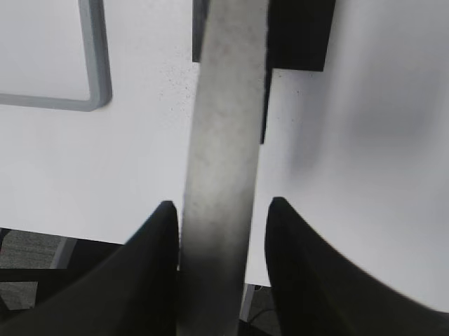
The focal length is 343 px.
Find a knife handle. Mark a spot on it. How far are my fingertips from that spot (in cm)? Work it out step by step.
Where the fingertips would meet: pixel (222, 227), depth ≈ 12.1 cm
Knife handle: pixel (221, 169), depth ≈ 8.6 cm
Ahead = object depth - fingertip depth = 8.6 - 12.1 = -3.5 cm
Right of the fingertips ≈ 0.0 cm
Down from the fingertips ≈ -2.2 cm
Total distance = √(ahead² + right² + down²) = √((-3.5)² + 0.0² + (-2.2)²) = 4.1 cm
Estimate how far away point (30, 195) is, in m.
0.276
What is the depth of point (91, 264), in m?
0.575
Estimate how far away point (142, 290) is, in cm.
7.3
